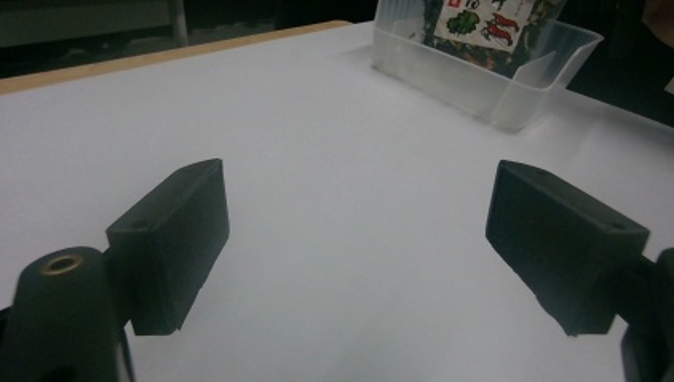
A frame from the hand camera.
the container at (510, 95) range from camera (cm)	35.3
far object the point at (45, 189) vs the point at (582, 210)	point at (45, 189)
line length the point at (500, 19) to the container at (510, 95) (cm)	11.0
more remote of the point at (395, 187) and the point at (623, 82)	point at (623, 82)
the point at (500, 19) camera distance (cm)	39.9
